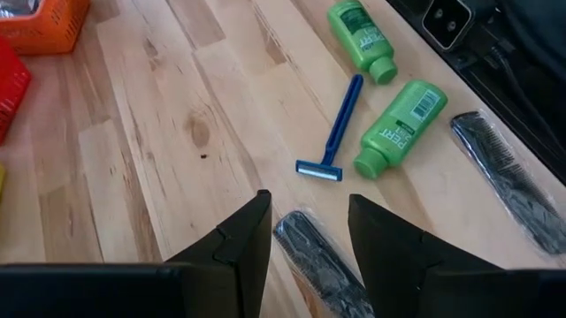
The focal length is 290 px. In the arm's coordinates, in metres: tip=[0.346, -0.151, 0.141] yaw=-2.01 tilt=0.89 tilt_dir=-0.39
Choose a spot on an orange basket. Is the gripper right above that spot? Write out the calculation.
Orange basket: pixel (40, 34)
Going straight down, the gripper lands at: (310, 273)
Offset right in the image: about -0.273 m
Offset up in the image: about 0.232 m
Image right, in the arm's axes = (cos(yaw), sin(yaw)) = (cos(-2.01), sin(-2.01)) = (-0.425, -0.905)
Image up, in the arm's axes = (-sin(yaw), cos(yaw)) = (0.905, -0.425)
Move = offset right * image right + offset up * image up = -0.273 * (-0.425, -0.905) + 0.232 * (0.905, -0.425) = (0.326, 0.148) m
Goal = tip + move = (0.346, -0.151) + (0.326, 0.148) = (0.672, -0.003) m
Length of the move = sqrt(0.326^2 + 0.148^2) = 0.358 m
Lined up (within 0.02 m)? 0.358 >= 0.02, so no
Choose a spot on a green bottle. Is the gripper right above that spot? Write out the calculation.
Green bottle: pixel (390, 138)
Going straight down, the gripper lands at: (310, 273)
Offset right in the image: about 0.071 m
Offset up in the image: about 0.098 m
Image right, in the arm's axes = (cos(yaw), sin(yaw)) = (cos(-2.01), sin(-2.01)) = (-0.425, -0.905)
Image up, in the arm's axes = (-sin(yaw), cos(yaw)) = (0.905, -0.425)
Move = offset right * image right + offset up * image up = 0.071 * (-0.425, -0.905) + 0.098 * (0.905, -0.425) = (0.059, -0.106) m
Goal = tip + move = (0.346, -0.151) + (0.059, -0.106) = (0.405, -0.257) m
Length of the move = sqrt(0.059^2 + (-0.106)^2) = 0.121 m
Lined up (within 0.02 m)? 0.121 >= 0.02, so no
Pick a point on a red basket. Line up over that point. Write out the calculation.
Red basket: pixel (14, 73)
Going straight down, the gripper lands at: (310, 273)
Offset right in the image: about -0.300 m
Offset up in the image: about 0.194 m
Image right, in the arm's axes = (cos(yaw), sin(yaw)) = (cos(-2.01), sin(-2.01)) = (-0.425, -0.905)
Image up, in the arm's axes = (-sin(yaw), cos(yaw)) = (0.905, -0.425)
Move = offset right * image right + offset up * image up = -0.300 * (-0.425, -0.905) + 0.194 * (0.905, -0.425) = (0.303, 0.189) m
Goal = tip + move = (0.346, -0.151) + (0.303, 0.189) = (0.649, 0.038) m
Length of the move = sqrt(0.303^2 + 0.189^2) = 0.357 m
Lined up before moving (within 0.02 m)? 0.357 >= 0.02, so no
